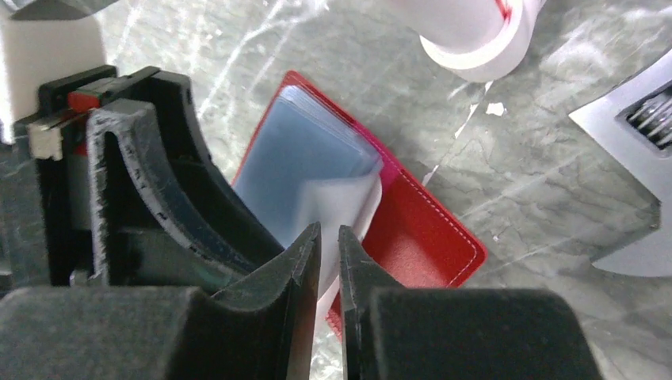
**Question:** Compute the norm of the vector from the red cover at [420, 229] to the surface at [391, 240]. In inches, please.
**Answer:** 0.7

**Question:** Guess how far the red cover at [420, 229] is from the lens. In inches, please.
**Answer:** 7.1

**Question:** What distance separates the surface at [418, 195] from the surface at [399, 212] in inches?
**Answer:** 0.6

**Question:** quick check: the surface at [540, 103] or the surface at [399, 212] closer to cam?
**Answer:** surface at [540, 103]

